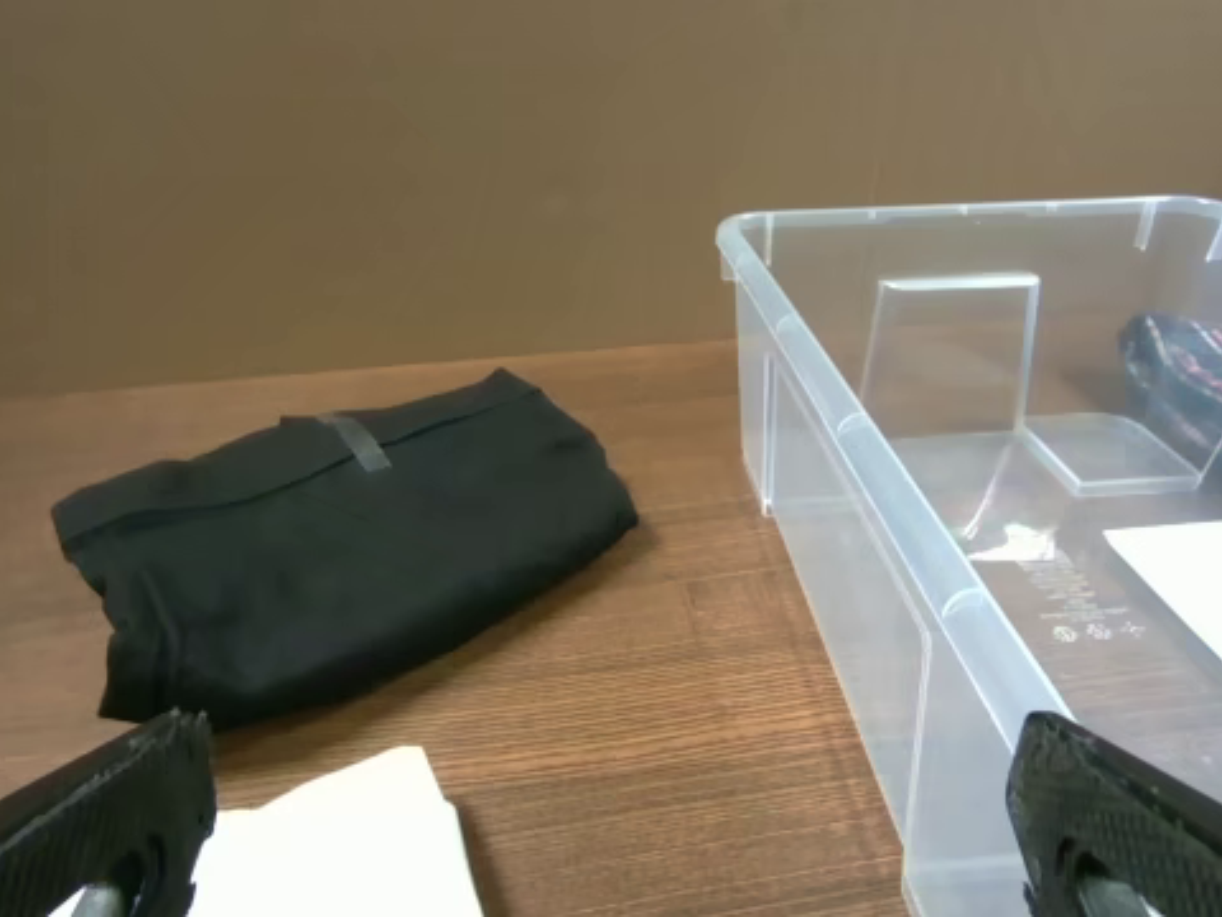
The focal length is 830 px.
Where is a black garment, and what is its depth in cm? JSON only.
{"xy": [296, 571], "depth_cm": 34.2}
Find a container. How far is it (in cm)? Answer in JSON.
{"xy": [1032, 380], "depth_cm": 49.1}
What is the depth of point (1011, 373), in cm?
48.6
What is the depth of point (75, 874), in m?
0.072
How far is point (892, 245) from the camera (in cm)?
45.1
